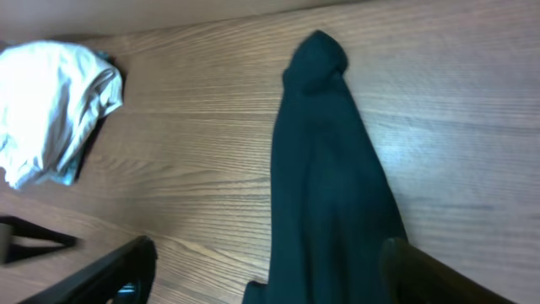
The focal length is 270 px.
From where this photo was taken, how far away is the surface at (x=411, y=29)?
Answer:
~13.7 inches
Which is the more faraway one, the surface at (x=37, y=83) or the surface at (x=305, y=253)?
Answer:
the surface at (x=37, y=83)
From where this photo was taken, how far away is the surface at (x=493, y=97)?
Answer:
~12.0 inches
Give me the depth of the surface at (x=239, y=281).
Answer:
~15.8 inches
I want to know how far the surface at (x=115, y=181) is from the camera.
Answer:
~20.8 inches
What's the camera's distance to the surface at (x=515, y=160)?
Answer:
~11.5 inches
